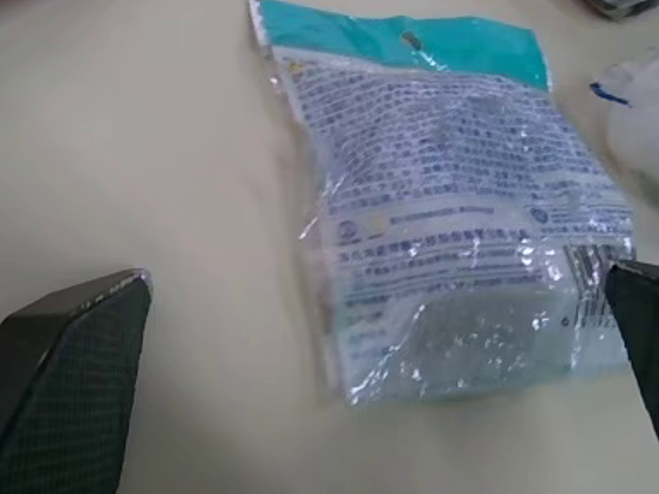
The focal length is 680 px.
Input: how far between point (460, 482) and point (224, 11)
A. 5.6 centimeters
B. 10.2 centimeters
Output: B
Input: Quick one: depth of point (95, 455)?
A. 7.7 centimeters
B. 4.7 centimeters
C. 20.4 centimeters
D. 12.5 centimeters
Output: A
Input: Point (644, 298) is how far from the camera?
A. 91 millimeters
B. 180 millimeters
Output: A
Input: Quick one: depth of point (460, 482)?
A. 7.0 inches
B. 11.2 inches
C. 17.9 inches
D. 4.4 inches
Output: D
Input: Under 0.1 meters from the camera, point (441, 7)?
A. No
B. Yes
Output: A
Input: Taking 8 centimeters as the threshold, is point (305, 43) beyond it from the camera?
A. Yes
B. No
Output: A
